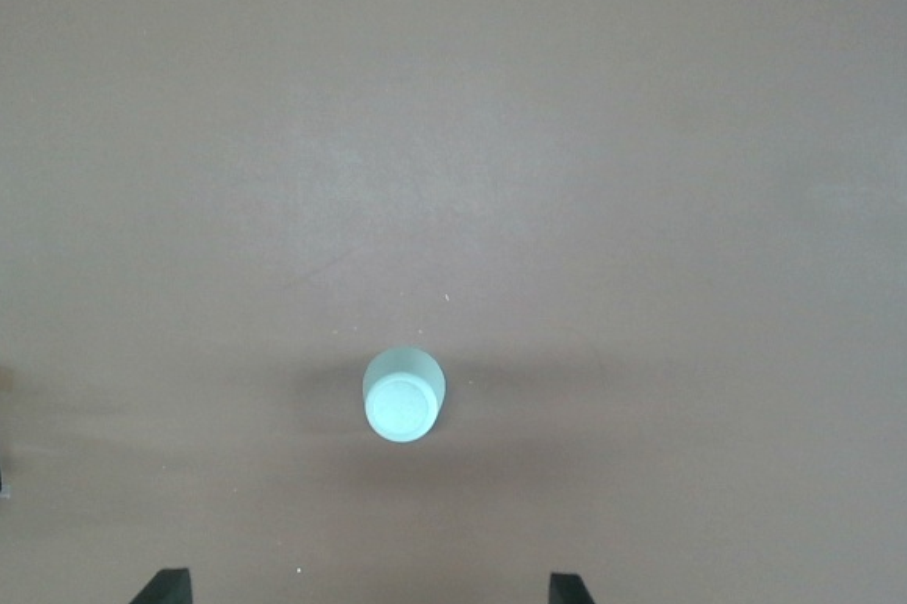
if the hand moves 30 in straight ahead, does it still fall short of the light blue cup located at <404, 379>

No

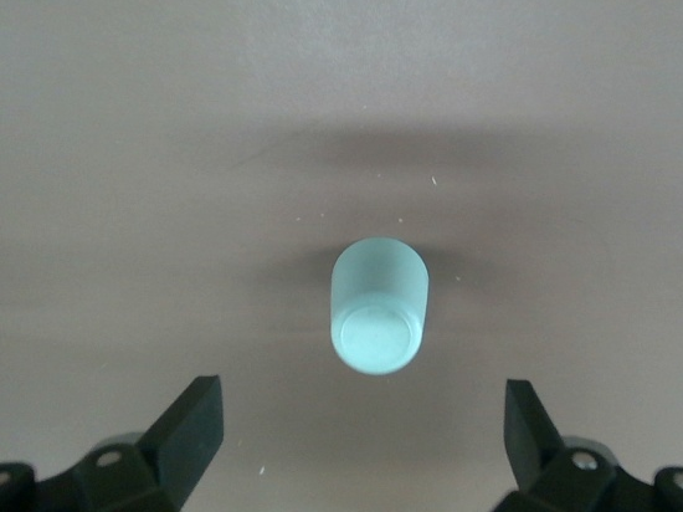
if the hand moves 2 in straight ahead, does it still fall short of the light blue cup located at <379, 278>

Yes

